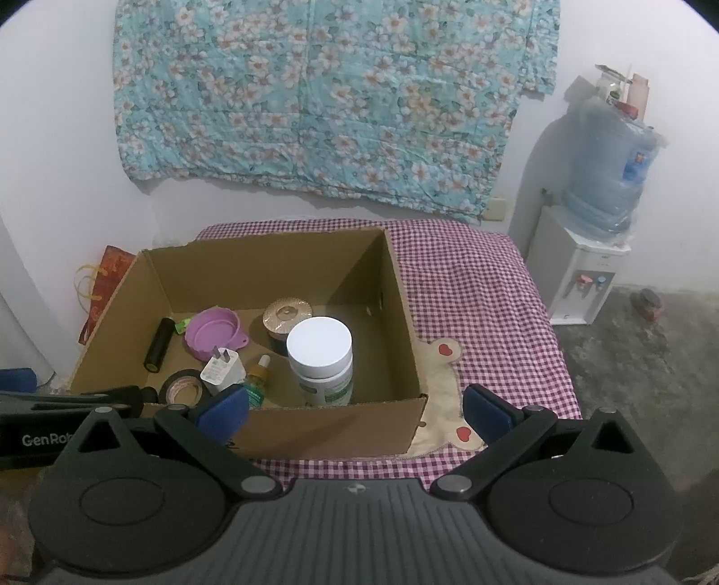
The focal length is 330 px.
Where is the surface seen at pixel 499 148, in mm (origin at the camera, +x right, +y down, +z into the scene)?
(431, -476, 862)

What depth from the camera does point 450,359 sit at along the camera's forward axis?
374mm

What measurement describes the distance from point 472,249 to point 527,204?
68.0cm

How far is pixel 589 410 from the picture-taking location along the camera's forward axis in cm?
81.5

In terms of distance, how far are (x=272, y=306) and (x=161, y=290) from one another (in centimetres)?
16.6

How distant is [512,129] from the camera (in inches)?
32.74

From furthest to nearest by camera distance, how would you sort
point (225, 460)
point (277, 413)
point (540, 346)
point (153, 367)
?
point (540, 346) → point (153, 367) → point (277, 413) → point (225, 460)

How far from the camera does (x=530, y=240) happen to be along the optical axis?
3.596ft

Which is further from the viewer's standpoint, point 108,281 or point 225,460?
point 108,281

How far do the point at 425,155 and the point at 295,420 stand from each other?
0.90m

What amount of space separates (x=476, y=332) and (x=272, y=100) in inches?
32.38

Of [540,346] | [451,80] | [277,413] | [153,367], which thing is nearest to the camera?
[277,413]

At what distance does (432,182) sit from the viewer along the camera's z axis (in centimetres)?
95.8

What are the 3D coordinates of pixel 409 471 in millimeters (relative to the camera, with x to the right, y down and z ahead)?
(49, 152, 281)

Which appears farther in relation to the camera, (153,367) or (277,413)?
(153,367)

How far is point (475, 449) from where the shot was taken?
294 mm

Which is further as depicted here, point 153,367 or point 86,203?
point 86,203

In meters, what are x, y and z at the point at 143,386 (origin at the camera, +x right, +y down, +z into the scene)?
(-0.255, 0.096, 0.334)

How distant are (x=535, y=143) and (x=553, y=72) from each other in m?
0.25

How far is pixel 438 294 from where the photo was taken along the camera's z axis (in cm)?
45.6

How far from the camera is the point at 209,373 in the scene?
298 millimetres

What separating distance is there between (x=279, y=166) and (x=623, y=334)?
1.41m

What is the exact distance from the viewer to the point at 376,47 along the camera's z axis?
690mm
